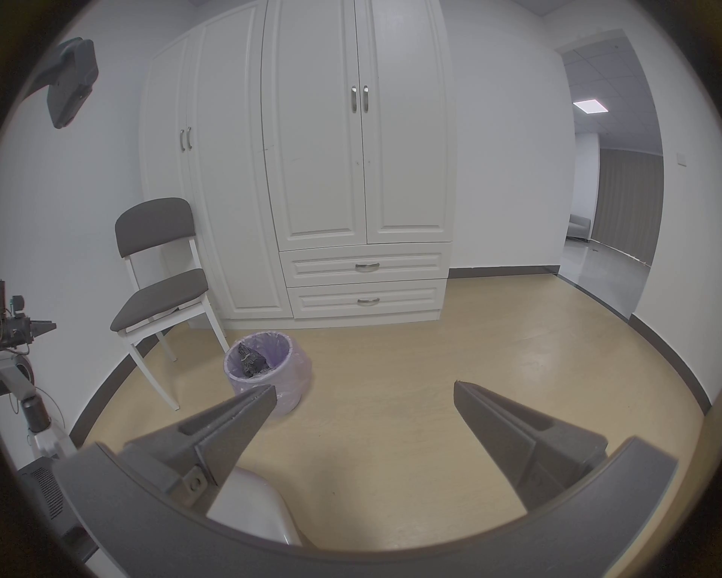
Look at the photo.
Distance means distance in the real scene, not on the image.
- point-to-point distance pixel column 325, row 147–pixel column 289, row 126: 6.9 in.
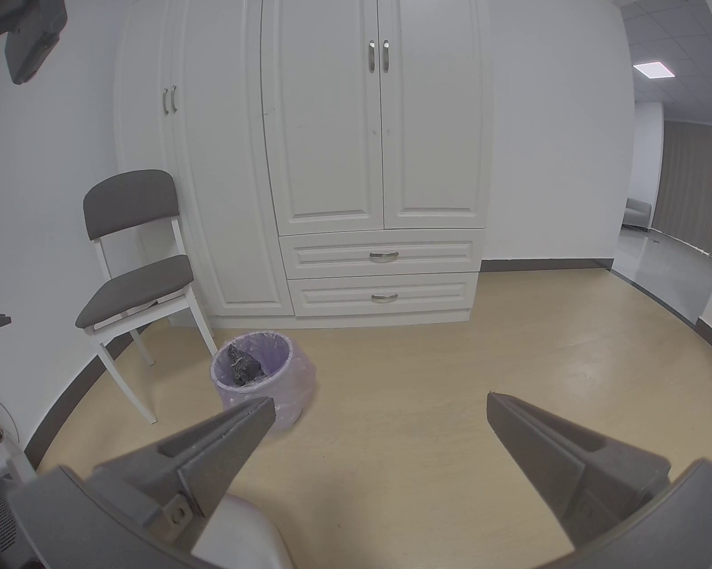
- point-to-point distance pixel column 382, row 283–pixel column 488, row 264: 37.3 in.
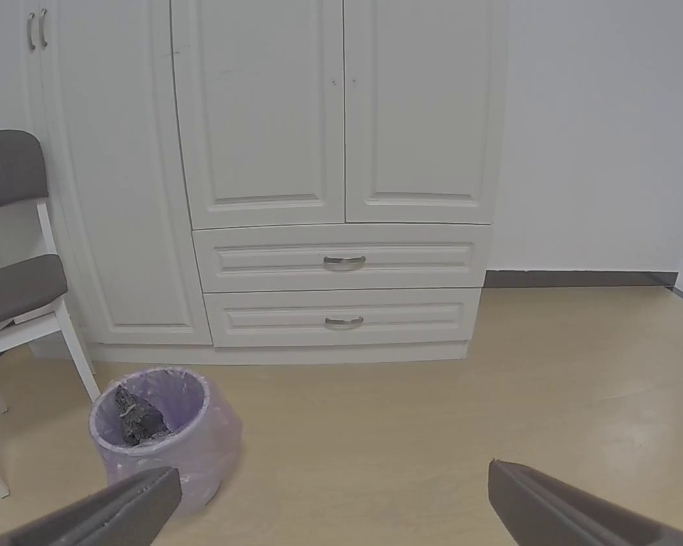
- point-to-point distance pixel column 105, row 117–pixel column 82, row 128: 3.1 in.
